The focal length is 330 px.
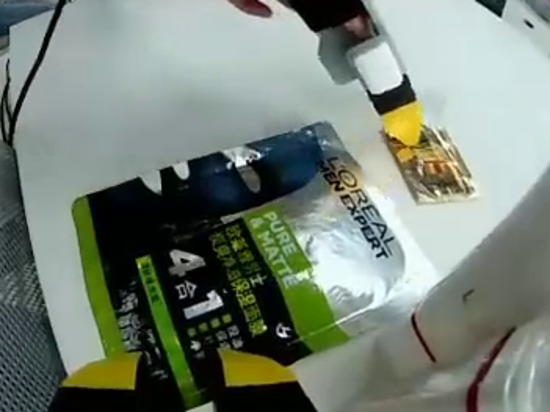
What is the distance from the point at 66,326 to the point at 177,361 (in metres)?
0.050

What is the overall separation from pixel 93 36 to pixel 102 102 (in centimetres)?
12.0

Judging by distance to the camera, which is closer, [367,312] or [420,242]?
[367,312]

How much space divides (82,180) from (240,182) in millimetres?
85

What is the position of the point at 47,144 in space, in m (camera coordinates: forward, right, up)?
(0.166, -0.137, 0.039)

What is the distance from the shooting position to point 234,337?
0.401 ft

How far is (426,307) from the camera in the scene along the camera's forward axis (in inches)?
4.07

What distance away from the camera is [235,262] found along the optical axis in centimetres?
14.0

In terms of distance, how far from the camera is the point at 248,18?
298 mm

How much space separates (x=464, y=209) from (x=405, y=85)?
0.290 feet

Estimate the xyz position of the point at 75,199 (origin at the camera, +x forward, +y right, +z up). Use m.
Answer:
(0.145, -0.099, 0.003)

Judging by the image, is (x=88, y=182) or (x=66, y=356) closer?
(x=66, y=356)

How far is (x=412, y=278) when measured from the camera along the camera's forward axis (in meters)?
0.154

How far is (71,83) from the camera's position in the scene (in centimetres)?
20.4

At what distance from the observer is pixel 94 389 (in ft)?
0.231

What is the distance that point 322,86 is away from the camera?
238mm

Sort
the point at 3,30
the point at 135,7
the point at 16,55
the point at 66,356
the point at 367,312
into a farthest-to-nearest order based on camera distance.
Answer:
the point at 3,30 → the point at 135,7 → the point at 16,55 → the point at 367,312 → the point at 66,356
